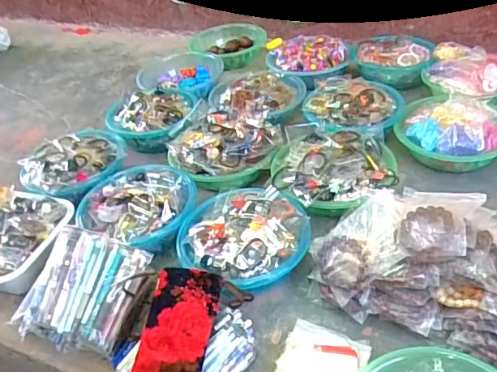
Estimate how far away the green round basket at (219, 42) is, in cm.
154.0
